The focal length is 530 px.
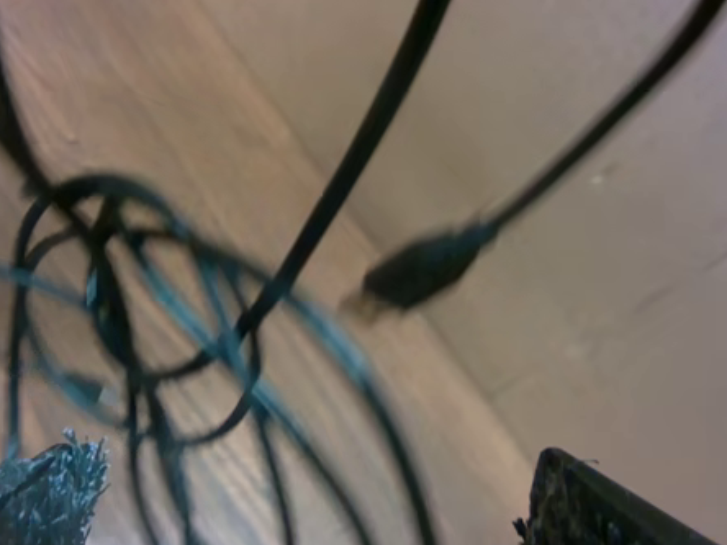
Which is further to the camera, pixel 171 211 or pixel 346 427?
pixel 171 211

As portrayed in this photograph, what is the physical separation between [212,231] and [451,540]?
1.118 ft

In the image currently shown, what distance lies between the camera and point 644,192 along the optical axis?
416 mm

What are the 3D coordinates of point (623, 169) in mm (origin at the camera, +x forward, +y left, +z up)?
(422, -196, 78)

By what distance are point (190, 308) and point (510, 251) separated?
0.289 m

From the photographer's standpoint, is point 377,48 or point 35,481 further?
point 377,48

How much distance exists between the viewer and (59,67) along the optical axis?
51.8 cm

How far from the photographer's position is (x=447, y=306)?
0.558 m

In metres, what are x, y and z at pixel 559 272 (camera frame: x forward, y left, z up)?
(0.473, -0.167, 0.000)

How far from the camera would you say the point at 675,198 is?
404 mm

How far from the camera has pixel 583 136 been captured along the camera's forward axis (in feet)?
1.428

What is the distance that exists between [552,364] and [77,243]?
0.427 meters

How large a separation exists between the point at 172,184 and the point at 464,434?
1.207ft

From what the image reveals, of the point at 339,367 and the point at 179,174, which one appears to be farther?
the point at 179,174

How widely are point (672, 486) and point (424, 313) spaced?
260 mm

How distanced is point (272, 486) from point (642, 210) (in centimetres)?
34.7

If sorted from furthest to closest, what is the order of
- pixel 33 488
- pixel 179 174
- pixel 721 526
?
pixel 179 174 > pixel 721 526 > pixel 33 488

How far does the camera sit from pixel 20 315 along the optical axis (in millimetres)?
361

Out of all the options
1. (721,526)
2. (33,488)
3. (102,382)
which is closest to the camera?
(33,488)

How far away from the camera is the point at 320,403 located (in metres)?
0.447

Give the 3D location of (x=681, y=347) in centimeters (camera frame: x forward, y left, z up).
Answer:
(42.2, -24.0, -5.7)

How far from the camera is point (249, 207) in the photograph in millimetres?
539

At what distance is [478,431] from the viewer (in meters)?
0.519
